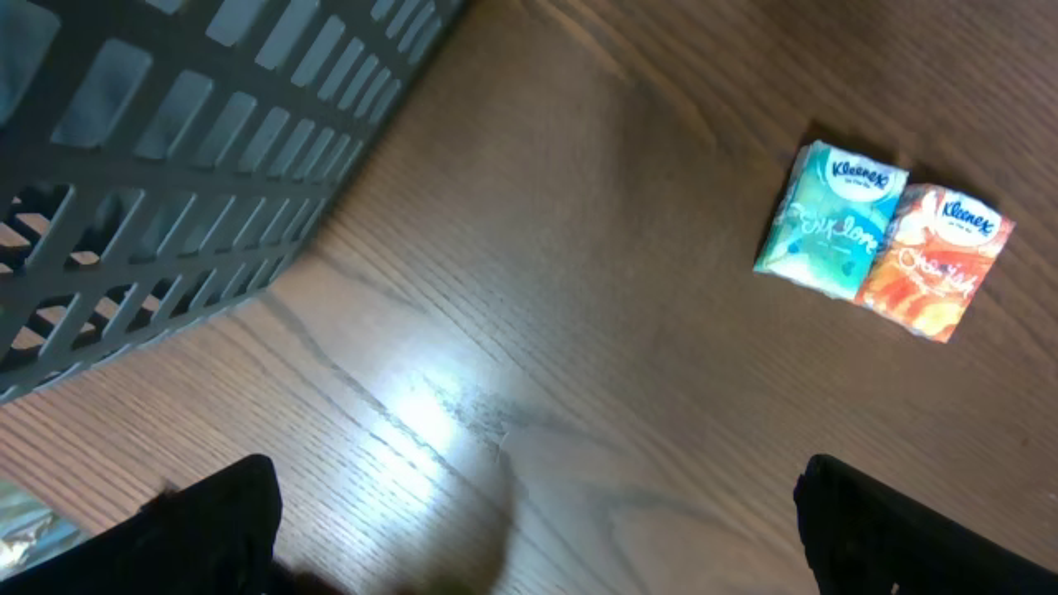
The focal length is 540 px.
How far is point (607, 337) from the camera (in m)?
0.33
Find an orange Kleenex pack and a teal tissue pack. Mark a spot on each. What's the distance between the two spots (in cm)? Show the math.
Orange Kleenex pack: pixel (949, 233), depth ≈ 27.9 cm
Teal tissue pack: pixel (824, 242), depth ≈ 28.3 cm
Offset in the image plane ≈ 6.4 cm
Depth offset = 28.3 - 27.9 = 0.4 cm
Total distance = √(offset in the image plane² + depth offset²) = √(6.4² + 0.4²) = 6.4 cm
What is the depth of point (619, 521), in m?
0.34
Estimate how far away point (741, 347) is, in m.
0.32
